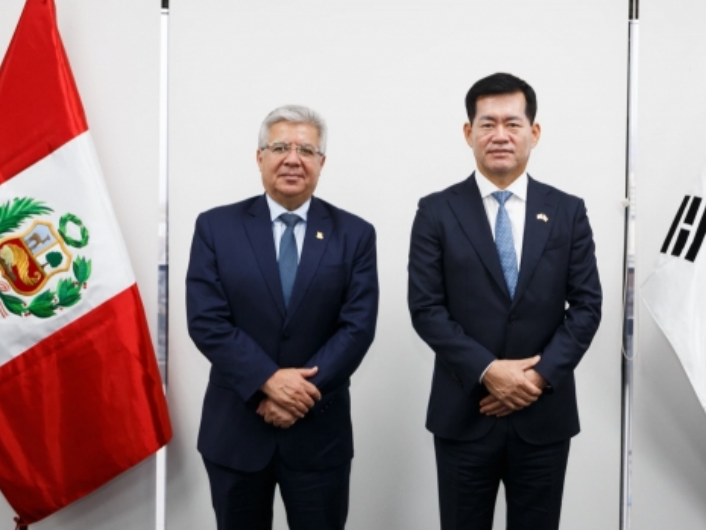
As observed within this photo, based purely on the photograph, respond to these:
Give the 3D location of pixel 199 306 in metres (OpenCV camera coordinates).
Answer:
(-0.44, 0.12, 2.23)

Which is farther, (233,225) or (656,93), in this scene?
(656,93)

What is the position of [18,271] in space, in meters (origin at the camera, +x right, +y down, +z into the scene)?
(-1.13, 0.02, 2.67)

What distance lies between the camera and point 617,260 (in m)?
2.89

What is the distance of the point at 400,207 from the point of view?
2894 mm

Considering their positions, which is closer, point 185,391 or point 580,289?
point 580,289

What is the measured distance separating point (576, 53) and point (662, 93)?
365mm

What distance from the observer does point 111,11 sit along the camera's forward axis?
114 inches

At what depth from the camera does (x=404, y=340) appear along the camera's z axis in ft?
9.57

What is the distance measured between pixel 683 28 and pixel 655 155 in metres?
0.50

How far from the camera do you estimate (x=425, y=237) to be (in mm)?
2225

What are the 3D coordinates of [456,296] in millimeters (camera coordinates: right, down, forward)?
(297, 92, 2204)

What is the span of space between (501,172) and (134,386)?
4.78ft

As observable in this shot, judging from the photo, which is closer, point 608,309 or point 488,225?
point 488,225

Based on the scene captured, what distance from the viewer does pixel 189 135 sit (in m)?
2.90

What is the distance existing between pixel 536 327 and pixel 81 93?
189cm

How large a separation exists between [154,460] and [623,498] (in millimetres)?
1786

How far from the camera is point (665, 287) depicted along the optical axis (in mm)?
2612

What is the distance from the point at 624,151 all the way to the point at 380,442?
1.44 meters

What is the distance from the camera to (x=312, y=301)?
2.24 m

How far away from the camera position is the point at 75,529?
9.78ft
